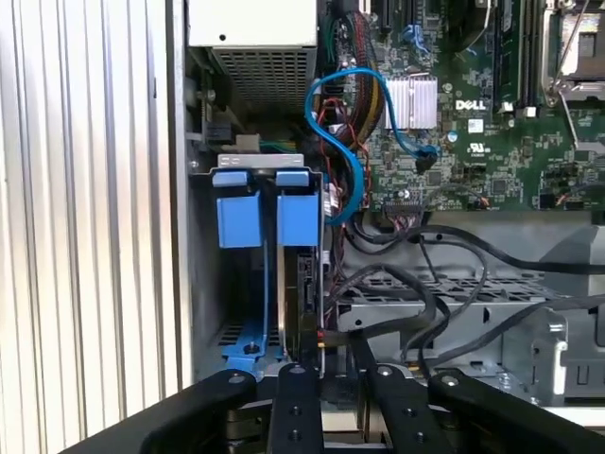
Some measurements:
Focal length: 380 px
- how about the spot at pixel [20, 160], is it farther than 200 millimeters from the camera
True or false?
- true
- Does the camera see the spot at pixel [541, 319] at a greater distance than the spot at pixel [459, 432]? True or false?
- true
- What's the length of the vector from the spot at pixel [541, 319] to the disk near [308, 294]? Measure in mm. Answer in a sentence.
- The estimated distance from the disk near [308, 294] to the spot at pixel [541, 319] is 137 millimeters.
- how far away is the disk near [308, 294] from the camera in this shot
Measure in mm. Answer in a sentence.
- From the lens, the disk near [308, 294] is about 204 millimeters away.
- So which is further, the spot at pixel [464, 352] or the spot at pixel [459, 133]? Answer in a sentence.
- Of the spot at pixel [464, 352] and the spot at pixel [459, 133], the more distant from the viewpoint is the spot at pixel [459, 133].
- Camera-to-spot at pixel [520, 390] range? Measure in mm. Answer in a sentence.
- Relative to the camera, the spot at pixel [520, 390] sits at a depth of 230 millimeters.
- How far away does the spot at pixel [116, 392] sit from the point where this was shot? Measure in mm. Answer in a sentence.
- Measured from the camera, the spot at pixel [116, 392] is 354 millimeters away.
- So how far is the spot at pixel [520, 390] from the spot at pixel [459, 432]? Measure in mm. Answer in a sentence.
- Between the spot at pixel [520, 390] and the spot at pixel [459, 432], the distance is 180 millimeters.
